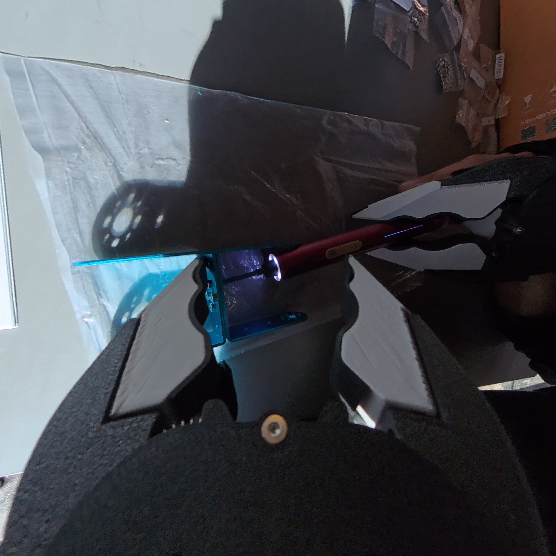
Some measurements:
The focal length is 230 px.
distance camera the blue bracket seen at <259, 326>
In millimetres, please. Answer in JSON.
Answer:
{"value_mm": 163}
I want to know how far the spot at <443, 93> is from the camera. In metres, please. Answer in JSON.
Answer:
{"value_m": 0.27}
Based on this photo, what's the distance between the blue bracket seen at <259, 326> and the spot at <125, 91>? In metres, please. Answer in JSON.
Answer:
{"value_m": 0.16}
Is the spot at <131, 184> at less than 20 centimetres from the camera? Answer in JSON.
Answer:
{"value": true}
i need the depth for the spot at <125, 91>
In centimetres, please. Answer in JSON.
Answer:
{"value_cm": 13}
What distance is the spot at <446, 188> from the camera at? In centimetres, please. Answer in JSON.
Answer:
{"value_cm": 17}
